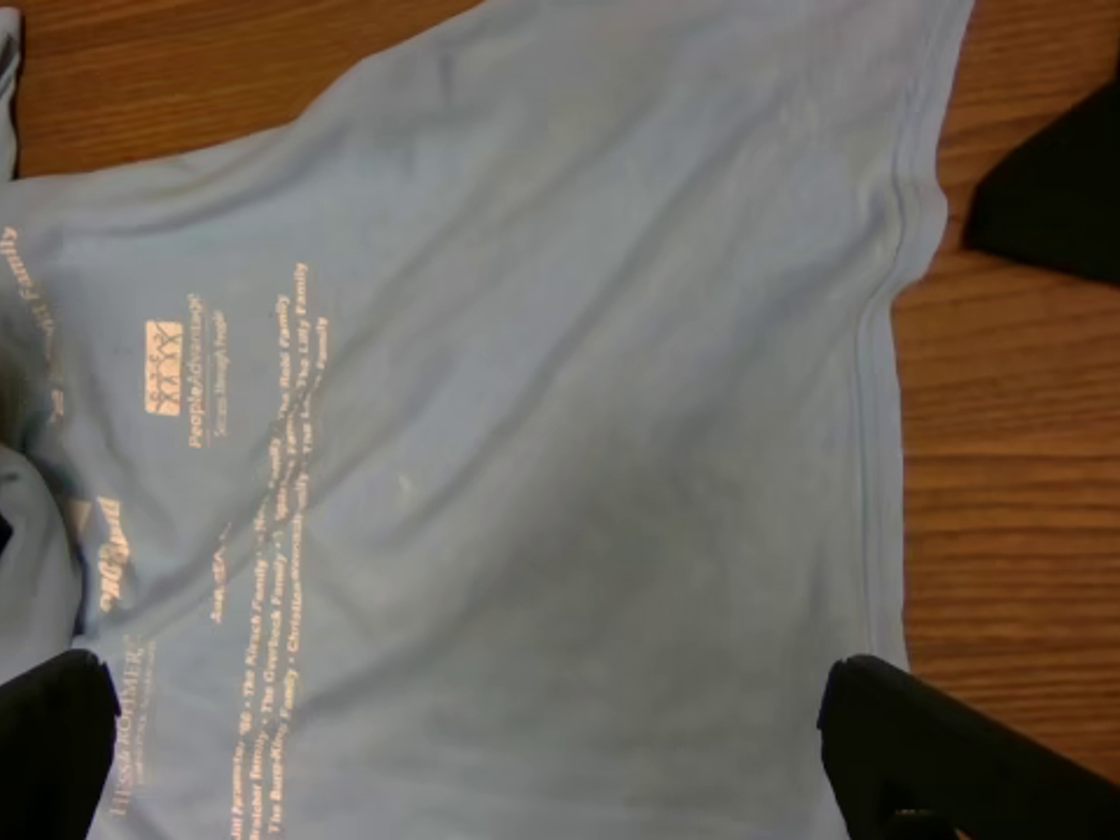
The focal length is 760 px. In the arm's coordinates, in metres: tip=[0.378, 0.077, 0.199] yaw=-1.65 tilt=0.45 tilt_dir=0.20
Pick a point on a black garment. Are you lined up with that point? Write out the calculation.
Black garment: pixel (1093, 208)
Spot straight below the gripper: (538, 506)
Gap right in the picture ≈ 0.195 m
Gap up in the picture ≈ 0.110 m
Picture right, in the arm's axes = (cos(yaw), sin(yaw)) = (cos(-1.65), sin(-1.65)) = (-0.079, -0.997)
Picture up, in the arm's axes = (-sin(yaw), cos(yaw)) = (0.997, -0.079)
Move = gap right × picture right + gap up × picture up = 0.195 × (-0.079, -0.997) + 0.110 × (0.997, -0.079) = (0.094, -0.203) m
Goal = tip + move = (0.378, 0.077) + (0.094, -0.203) = (0.472, -0.126) m
Distance to move = √(0.094² + (-0.203)²) = 0.224 m
Lined up (within 0.02 m)? 0.224 ≥ 0.02, so no
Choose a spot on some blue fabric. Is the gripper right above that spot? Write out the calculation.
Blue fabric: pixel (423, 360)
Spot straight below the gripper: (538, 506)
Gap right in the picture ≈ -0.047 m
Gap up in the picture ≈ 0.057 m
Picture right, in the arm's axes = (cos(yaw), sin(yaw)) = (cos(-1.65), sin(-1.65)) = (-0.079, -0.997)
Picture up, in the arm's axes = (-sin(yaw), cos(yaw)) = (0.997, -0.079)
Move = gap right × picture right + gap up × picture up = -0.047 × (-0.079, -0.997) + 0.057 × (0.997, -0.079) = (0.061, 0.042) m
Goal = tip + move = (0.378, 0.077) + (0.061, 0.042) = (0.439, 0.119) m
Distance to move = √(0.061² + 0.042²) = 0.074 m
Lined up (within 0.02 m)? 0.074 ≥ 0.02, so no
